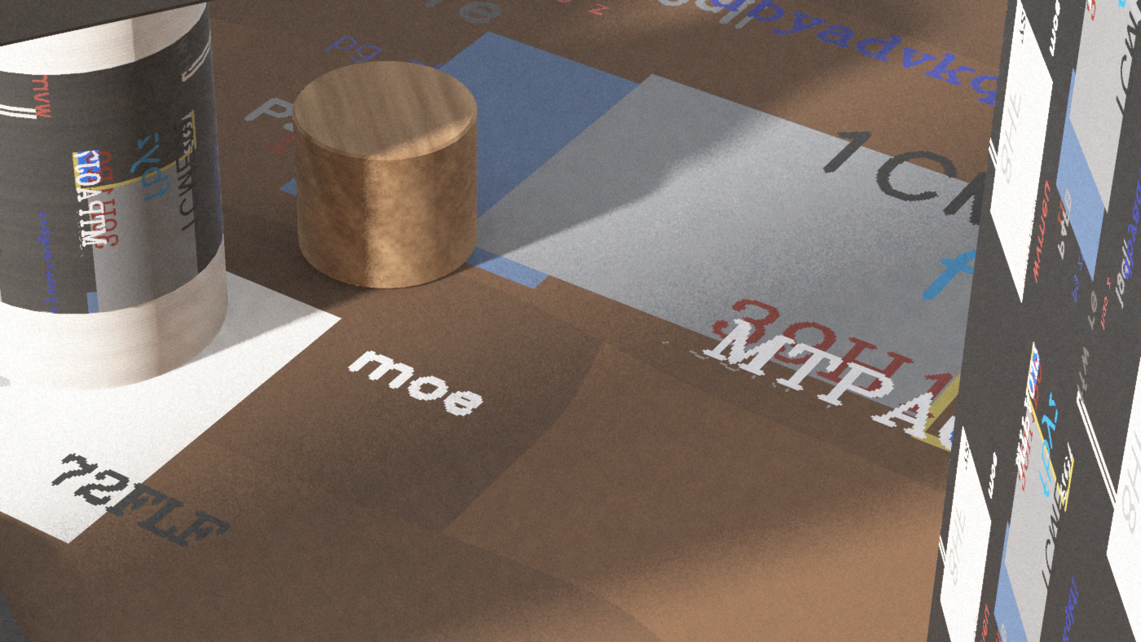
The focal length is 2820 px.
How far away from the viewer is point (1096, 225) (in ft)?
0.810

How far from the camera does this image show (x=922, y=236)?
486 millimetres

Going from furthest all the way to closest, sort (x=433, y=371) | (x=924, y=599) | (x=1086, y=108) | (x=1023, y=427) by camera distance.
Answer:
(x=433, y=371) → (x=924, y=599) → (x=1023, y=427) → (x=1086, y=108)

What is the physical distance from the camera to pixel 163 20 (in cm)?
41.6

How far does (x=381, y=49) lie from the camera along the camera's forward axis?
533mm

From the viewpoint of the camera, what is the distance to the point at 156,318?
1.455ft

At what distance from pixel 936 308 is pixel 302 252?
107 mm

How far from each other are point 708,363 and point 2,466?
0.113m

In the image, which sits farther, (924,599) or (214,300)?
(214,300)

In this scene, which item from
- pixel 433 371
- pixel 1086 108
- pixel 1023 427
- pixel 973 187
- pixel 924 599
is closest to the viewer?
pixel 1086 108

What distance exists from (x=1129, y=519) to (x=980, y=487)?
6.0cm

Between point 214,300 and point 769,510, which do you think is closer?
point 769,510

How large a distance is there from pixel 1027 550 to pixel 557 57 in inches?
10.58

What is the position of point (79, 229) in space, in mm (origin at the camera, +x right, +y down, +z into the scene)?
(-75, -14, 428)

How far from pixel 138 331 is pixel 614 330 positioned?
7.7cm

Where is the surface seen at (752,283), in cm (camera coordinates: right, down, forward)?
(3.1, -0.6, 47.3)

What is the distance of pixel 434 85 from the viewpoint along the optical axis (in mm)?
472

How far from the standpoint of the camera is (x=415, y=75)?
0.475m

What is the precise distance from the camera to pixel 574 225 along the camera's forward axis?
1.596 ft

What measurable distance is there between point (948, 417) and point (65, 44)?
14.8cm

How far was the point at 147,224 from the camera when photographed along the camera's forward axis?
433 millimetres

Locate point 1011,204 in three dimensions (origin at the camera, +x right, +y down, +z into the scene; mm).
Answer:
(44, -12, 280)
